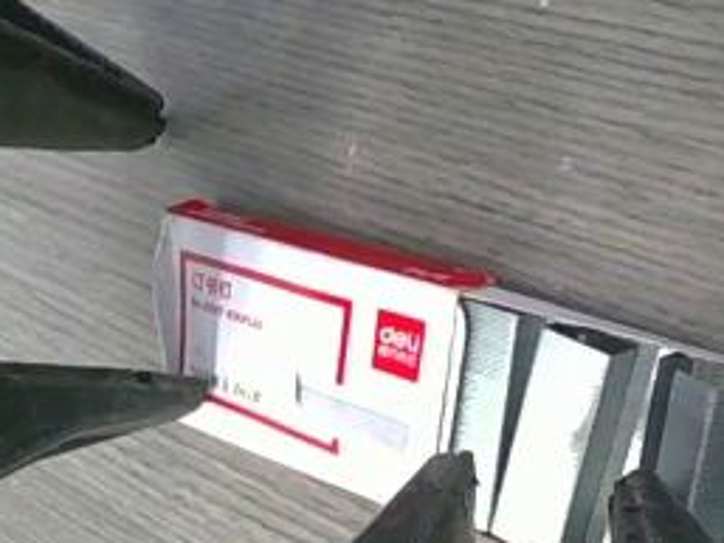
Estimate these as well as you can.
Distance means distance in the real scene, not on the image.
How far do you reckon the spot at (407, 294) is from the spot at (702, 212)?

1.9 inches

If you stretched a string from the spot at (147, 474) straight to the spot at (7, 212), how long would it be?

2.7 inches

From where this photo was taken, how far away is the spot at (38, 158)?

10.0 inches

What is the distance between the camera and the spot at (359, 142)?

7.5 inches

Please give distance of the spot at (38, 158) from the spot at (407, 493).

6.0 inches

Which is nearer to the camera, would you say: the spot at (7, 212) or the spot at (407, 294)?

The spot at (407, 294)

